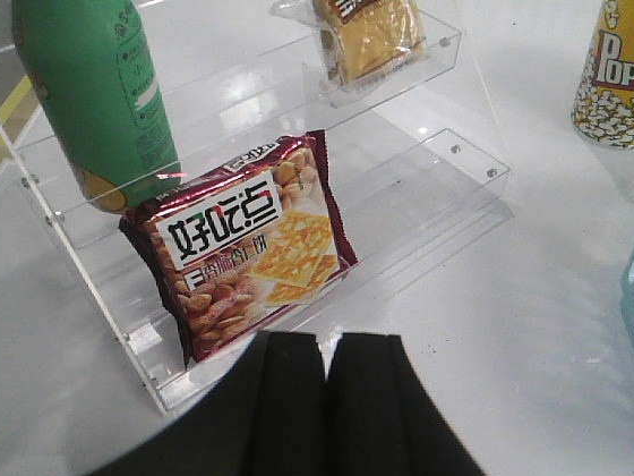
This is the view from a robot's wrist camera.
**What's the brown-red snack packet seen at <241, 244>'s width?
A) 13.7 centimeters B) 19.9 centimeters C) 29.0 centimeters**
A

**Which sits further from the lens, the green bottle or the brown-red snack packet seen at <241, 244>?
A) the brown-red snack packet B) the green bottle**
A

